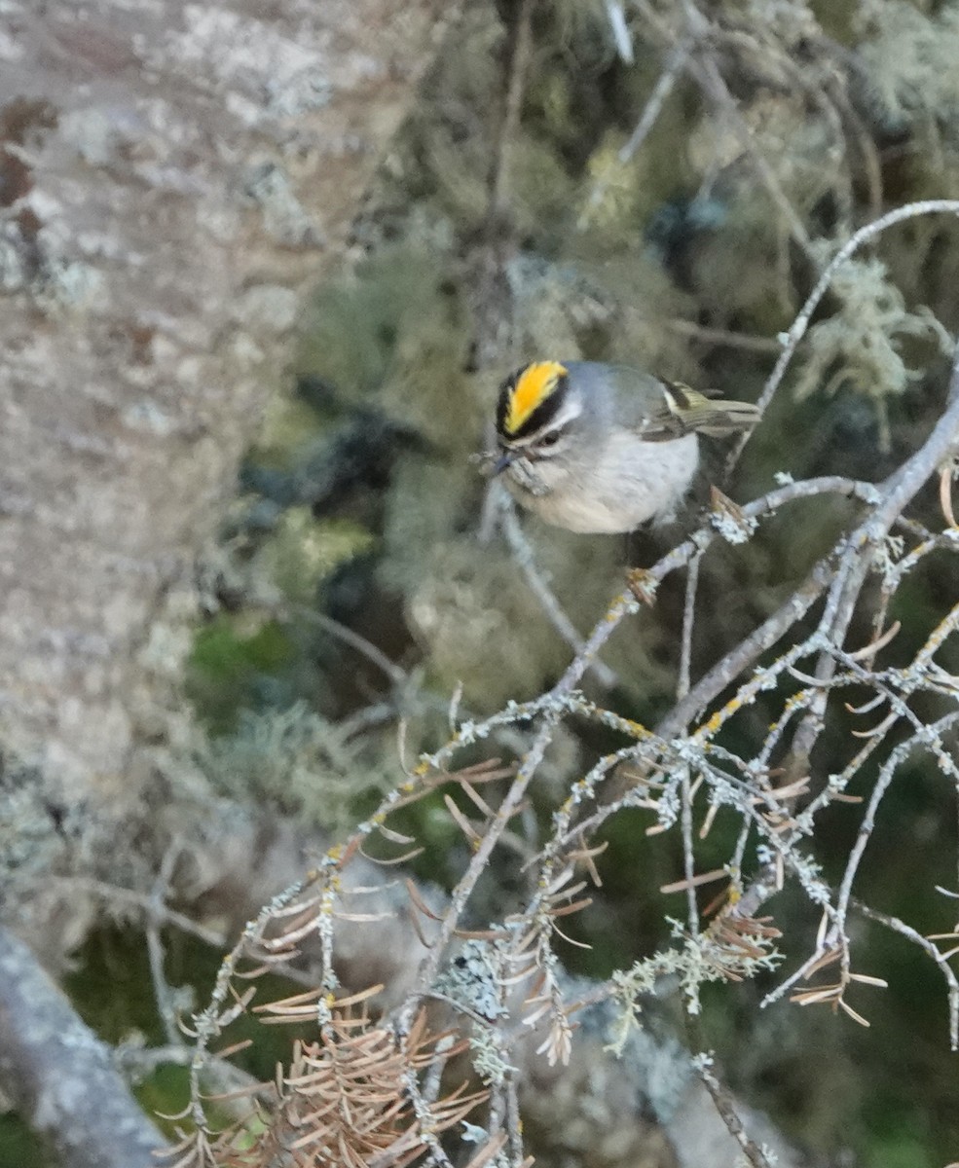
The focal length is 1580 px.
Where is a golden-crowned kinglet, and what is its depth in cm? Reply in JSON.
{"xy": [603, 443], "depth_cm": 45.7}
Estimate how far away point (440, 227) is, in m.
0.453
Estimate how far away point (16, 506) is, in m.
0.369
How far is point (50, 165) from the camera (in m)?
0.347
